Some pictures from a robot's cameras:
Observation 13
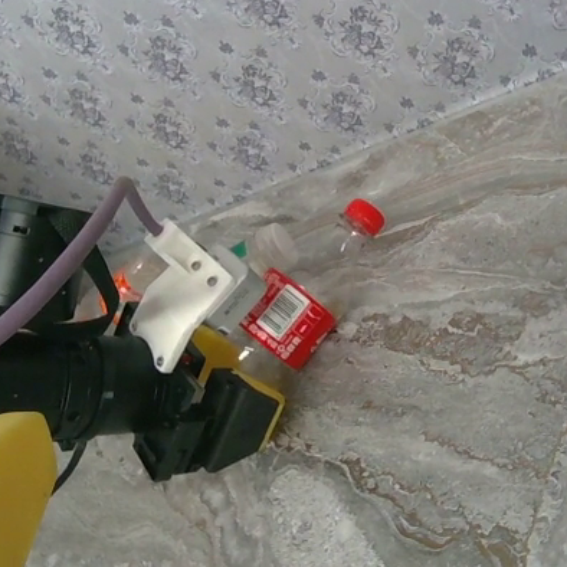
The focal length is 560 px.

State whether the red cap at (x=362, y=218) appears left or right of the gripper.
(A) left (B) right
B
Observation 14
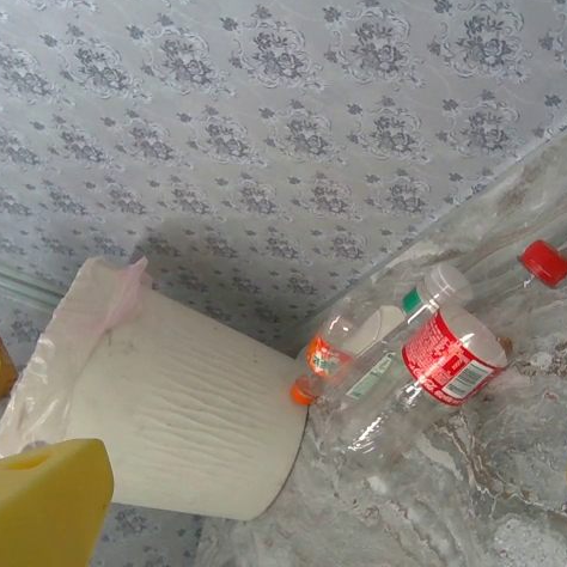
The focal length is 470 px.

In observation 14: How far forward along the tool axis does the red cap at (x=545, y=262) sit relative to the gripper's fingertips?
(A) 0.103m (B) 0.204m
B
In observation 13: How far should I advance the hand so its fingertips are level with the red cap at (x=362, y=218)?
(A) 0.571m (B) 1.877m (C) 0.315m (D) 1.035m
C
